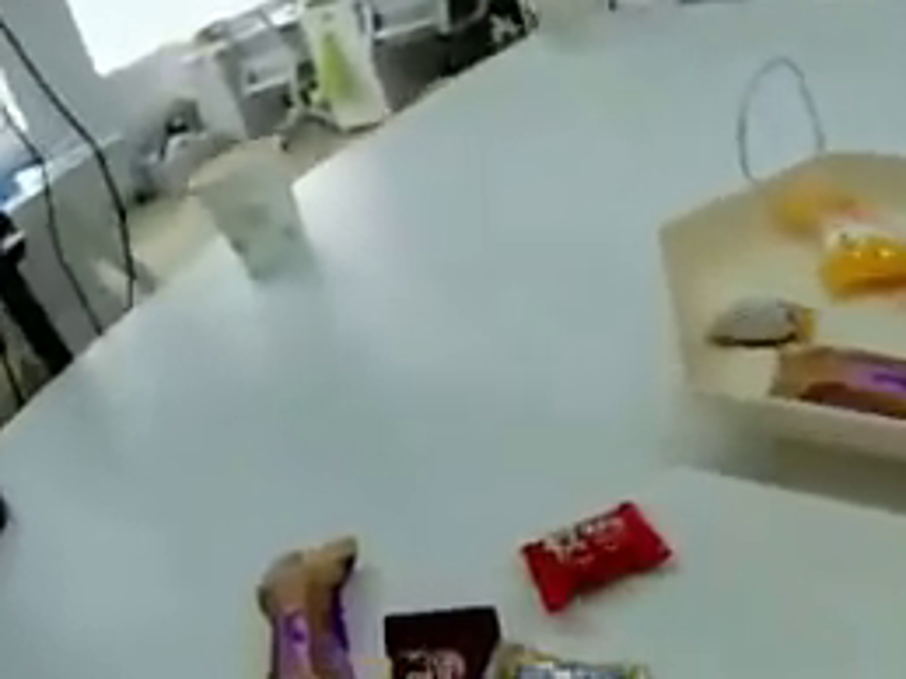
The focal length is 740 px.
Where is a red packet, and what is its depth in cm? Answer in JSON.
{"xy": [610, 547], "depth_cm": 21.9}
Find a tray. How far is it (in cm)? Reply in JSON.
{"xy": [729, 250], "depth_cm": 33.0}
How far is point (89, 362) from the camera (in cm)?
47.8
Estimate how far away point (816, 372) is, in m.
0.240
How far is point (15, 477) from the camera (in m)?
0.374
